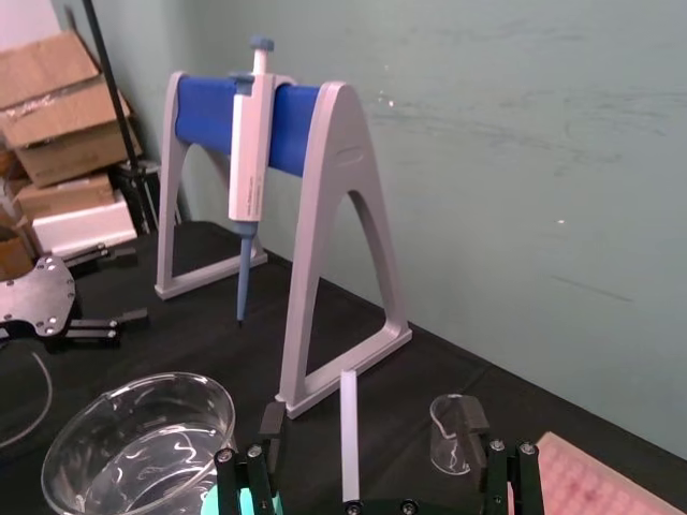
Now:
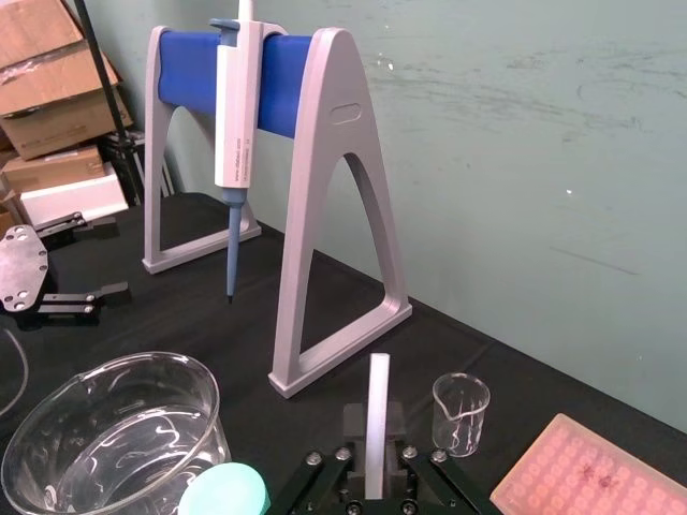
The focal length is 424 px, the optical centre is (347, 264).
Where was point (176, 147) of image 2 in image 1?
[185, 178]
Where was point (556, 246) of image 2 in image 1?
[551, 273]
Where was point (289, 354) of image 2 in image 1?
[295, 376]
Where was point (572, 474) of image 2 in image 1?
[560, 489]
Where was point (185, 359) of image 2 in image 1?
[204, 380]
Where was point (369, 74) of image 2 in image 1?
[371, 112]
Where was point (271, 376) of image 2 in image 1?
[277, 397]
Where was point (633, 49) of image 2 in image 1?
[615, 92]
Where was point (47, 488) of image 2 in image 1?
[77, 497]
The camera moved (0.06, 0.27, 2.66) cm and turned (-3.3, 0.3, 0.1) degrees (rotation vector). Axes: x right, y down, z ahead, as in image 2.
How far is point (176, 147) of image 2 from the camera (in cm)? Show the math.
Match in image 1: (185, 178)
Lens distortion: small
Without the rotation = (185, 178) rotated by (3.3, -0.3, -0.1) degrees = (180, 152)
Disparity in y = 152 − 147 = 5 px, too small to triangulate
Depth by eye ≈ 154.9 cm
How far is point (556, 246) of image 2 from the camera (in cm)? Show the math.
Match in image 1: (551, 273)
Lens distortion: small
Without the rotation = (551, 273) rotated by (3.3, -0.3, -0.1) degrees = (548, 248)
Disparity in x = 548 − 556 = -8 px, too small to triangulate
Depth by eye ≈ 60.7 cm
